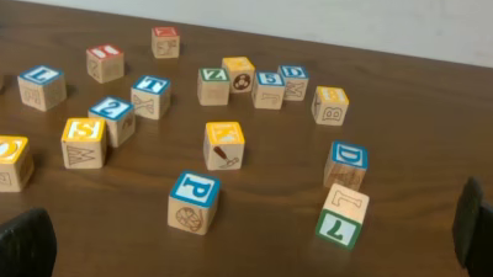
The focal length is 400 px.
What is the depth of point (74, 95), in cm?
41.1
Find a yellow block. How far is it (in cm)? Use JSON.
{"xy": [224, 131], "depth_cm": 34.4}
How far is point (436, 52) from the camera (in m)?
0.630
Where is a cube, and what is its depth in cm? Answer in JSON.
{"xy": [197, 187], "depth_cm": 28.7}
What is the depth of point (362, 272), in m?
0.283
